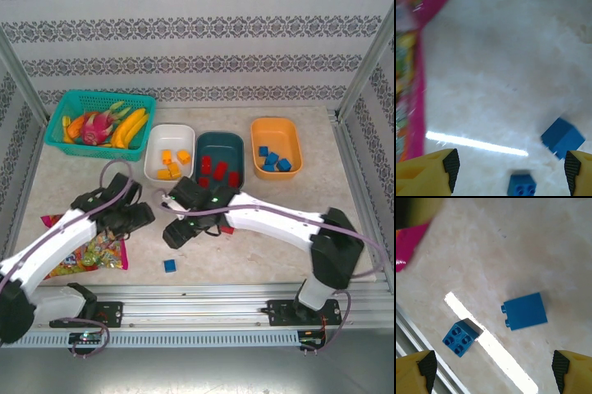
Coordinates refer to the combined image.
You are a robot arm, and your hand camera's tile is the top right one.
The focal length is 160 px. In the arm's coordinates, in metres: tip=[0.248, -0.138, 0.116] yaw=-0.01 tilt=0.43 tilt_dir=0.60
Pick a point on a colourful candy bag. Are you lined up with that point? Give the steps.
Colourful candy bag: at (399, 80)
Going straight down, the gripper lands at: (480, 109)
Gap right in the image ≈ -0.070 m
Gap up in the image ≈ 0.040 m
Image right, in the arm's axes = (cos(yaw), sin(yaw)) = (cos(-0.01), sin(-0.01)) = (1.000, -0.010)
Image up, in the arm's axes = (-sin(yaw), cos(yaw)) = (0.010, 1.000)
Move = gap right · image right + gap up · image up = -0.070 · (1.000, -0.010) + 0.040 · (0.010, 1.000) = (-0.070, 0.041) m
Goal = tip + move = (0.248, -0.138) + (-0.070, 0.041) = (0.178, -0.097) m
Length of the move = √((-0.070)² + 0.041²) = 0.081 m
Lined up (within 0.02 m)? 0.081 ≥ 0.02, so no
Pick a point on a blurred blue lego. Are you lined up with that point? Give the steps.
Blurred blue lego: at (563, 137)
Going straight down, the gripper lands at: (480, 109)
Gap right in the image ≈ 0.094 m
Gap up in the image ≈ -0.035 m
Image right, in the arm's axes = (cos(yaw), sin(yaw)) = (cos(-0.01), sin(-0.01)) = (1.000, -0.010)
Image up, in the arm's axes = (-sin(yaw), cos(yaw)) = (0.010, 1.000)
Move = gap right · image right + gap up · image up = 0.094 · (1.000, -0.010) + (-0.035) · (0.010, 1.000) = (0.094, -0.036) m
Goal = tip + move = (0.248, -0.138) + (0.094, -0.036) = (0.342, -0.174) m
Length of the move = √(0.094² + (-0.036)²) = 0.101 m
Lined up (within 0.02 m)? 0.101 ≥ 0.02, so no
